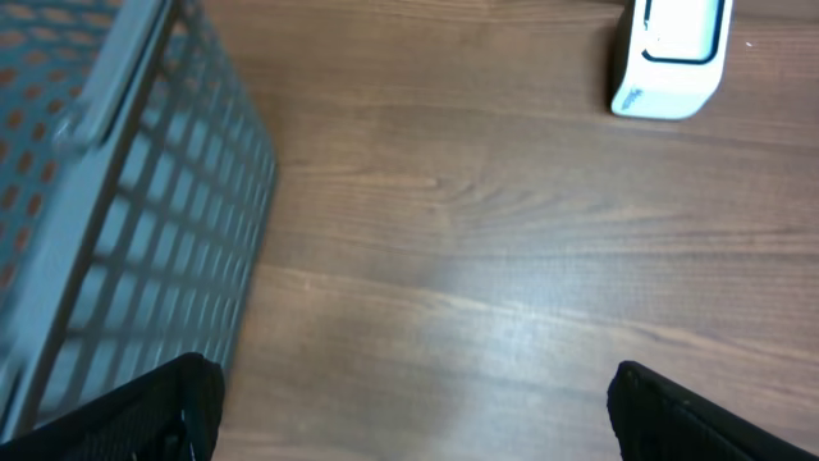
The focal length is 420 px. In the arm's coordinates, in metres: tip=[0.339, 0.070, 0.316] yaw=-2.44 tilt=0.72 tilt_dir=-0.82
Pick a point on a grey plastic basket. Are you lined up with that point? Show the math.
Grey plastic basket: at (137, 149)
Spot straight below the gripper: (424, 352)
Gap right in the picture: about -0.149 m
Gap up in the picture: about 0.106 m
Picture right, in the arm's axes = (cos(yaw), sin(yaw)) = (cos(-2.44), sin(-2.44)) = (-0.764, -0.645)
Picture up, in the arm's axes = (-sin(yaw), cos(yaw)) = (0.645, -0.764)
Move = gap right * picture right + gap up * picture up = -0.149 * (-0.764, -0.645) + 0.106 * (0.645, -0.764) = (0.182, 0.015) m
New position = tip + move = (0.339, 0.070) + (0.182, 0.015) = (0.521, 0.085) m
Length of the move = sqrt(0.182^2 + 0.015^2) = 0.183 m
Lined up (within 0.02 m)? 0.183 >= 0.02, so no
